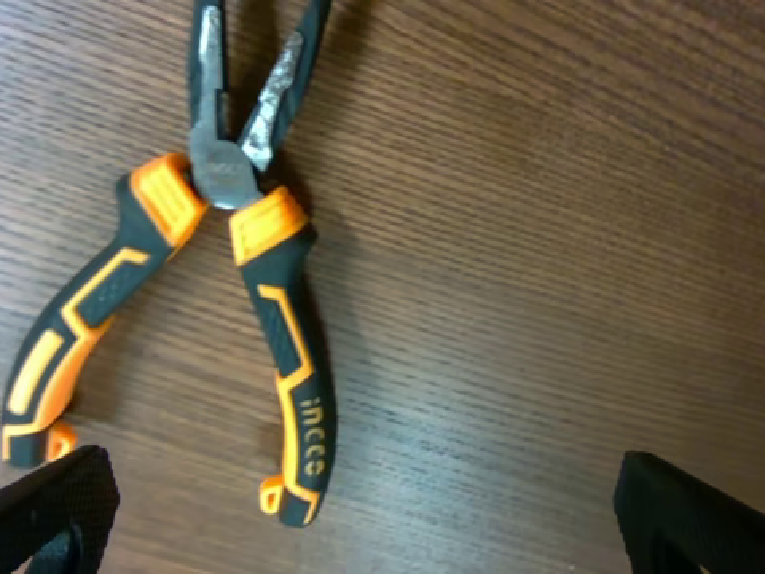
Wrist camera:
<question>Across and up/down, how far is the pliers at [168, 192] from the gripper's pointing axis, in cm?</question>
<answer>Left: 5cm; up: 4cm.</answer>
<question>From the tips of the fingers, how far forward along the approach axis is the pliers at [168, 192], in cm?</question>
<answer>Around 5cm.</answer>
